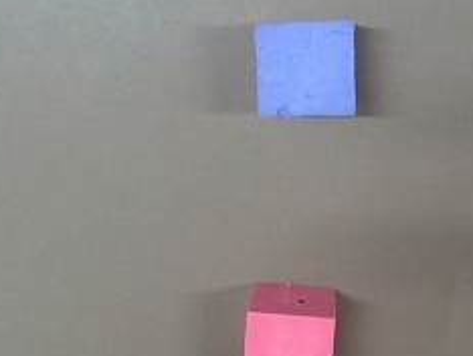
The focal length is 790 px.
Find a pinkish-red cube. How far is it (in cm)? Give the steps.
Location: (290, 344)
Edges: (243, 337), (333, 343)
Span in the image = sqrt((333 - 243)^2 + (343 - 337)^2) = 90 px
True span: about 6.1 cm
Distance = focal length * true span / span in the image = 790 * 6.1 / 90 = 53.5 cm
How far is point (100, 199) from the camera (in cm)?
56.7
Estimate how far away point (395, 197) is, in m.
0.569
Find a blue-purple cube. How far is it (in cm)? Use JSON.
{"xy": [308, 71], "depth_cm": 49.1}
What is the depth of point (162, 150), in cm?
56.1
